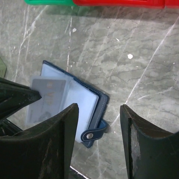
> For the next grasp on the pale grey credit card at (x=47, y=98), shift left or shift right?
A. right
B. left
B
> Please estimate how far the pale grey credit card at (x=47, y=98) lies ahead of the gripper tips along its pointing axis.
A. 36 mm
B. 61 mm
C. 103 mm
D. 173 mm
B
